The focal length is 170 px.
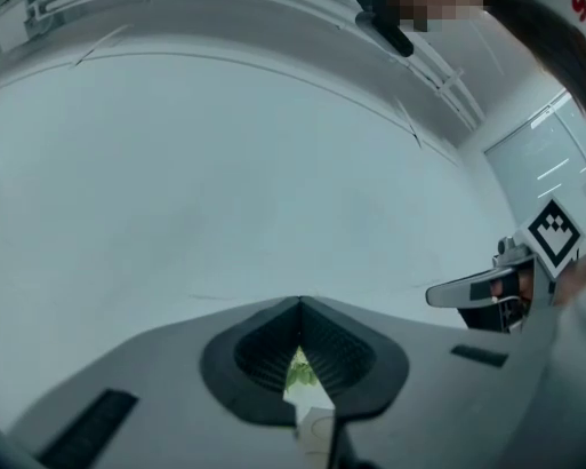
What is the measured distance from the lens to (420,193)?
72.1 cm

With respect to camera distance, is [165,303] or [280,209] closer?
[165,303]

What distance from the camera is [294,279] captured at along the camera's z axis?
0.40m

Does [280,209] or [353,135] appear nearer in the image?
[280,209]

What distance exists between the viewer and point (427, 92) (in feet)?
4.14

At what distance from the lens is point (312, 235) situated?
0.45m

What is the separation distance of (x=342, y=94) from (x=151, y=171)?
97.5 centimetres

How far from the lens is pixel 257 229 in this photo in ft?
1.32

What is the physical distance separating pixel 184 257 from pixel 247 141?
0.36m

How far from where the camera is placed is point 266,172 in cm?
45.3

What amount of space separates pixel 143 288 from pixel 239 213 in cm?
26.4

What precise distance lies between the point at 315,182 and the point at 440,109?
241.3 centimetres

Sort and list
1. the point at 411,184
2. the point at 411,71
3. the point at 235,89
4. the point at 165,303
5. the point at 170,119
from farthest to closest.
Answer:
1. the point at 411,71
2. the point at 411,184
3. the point at 235,89
4. the point at 170,119
5. the point at 165,303

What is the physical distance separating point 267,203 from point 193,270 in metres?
0.23

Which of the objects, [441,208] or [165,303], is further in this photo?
[441,208]

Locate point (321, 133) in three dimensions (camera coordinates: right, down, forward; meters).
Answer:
(0.109, -0.384, 0.582)

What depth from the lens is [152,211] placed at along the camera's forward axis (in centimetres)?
32.3

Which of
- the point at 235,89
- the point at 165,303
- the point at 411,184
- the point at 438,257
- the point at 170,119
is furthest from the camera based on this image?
the point at 411,184

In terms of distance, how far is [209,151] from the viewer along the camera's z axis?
40.9 centimetres

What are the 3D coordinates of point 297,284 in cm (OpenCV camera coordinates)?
(1.0, 11.6, 39.8)

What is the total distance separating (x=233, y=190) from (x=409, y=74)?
2.25 meters

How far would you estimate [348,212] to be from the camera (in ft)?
1.69

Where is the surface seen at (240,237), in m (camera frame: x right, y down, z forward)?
(-0.119, 0.008, 0.382)
